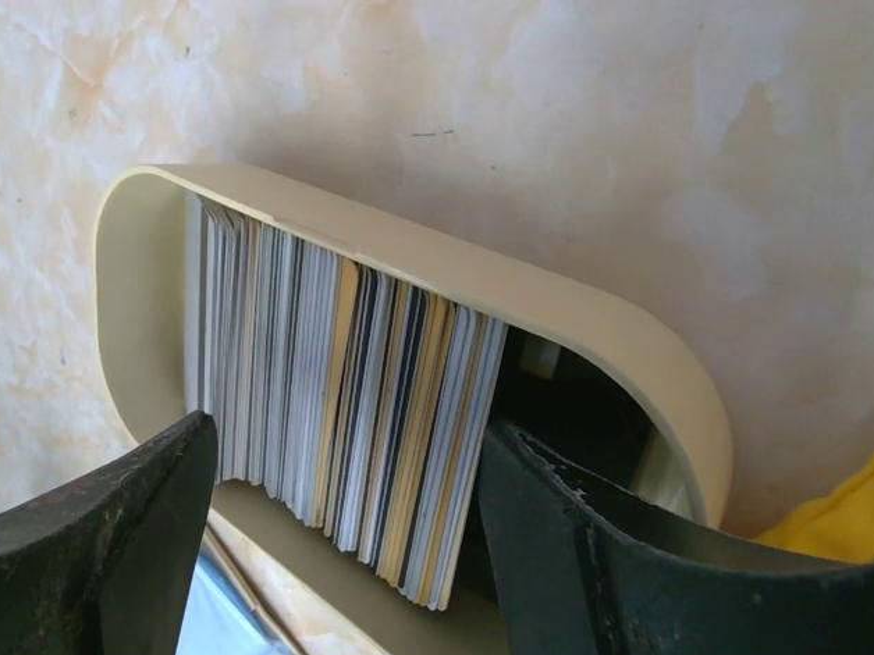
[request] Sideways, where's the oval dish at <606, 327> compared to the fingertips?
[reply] 50 mm right.
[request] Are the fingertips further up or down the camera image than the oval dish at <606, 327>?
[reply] Down.
